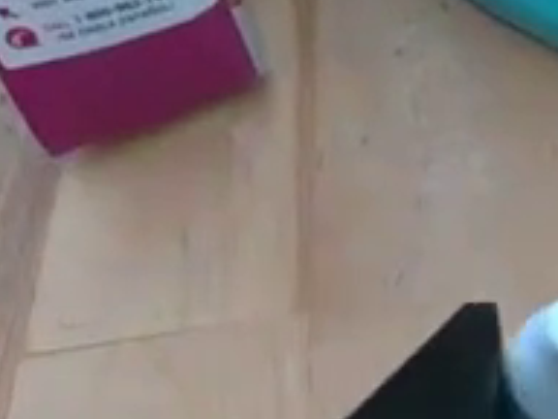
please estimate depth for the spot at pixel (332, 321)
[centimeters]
Close to 14.6 cm.
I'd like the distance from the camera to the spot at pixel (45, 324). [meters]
0.163 m from the camera.
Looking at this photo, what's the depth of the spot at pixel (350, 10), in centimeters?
Somewhere near 18.6 cm.
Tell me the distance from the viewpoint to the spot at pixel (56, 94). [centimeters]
About 16.7 cm.
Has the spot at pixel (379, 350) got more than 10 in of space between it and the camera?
No.
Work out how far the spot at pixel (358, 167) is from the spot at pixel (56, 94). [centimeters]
I get 5.1 cm.
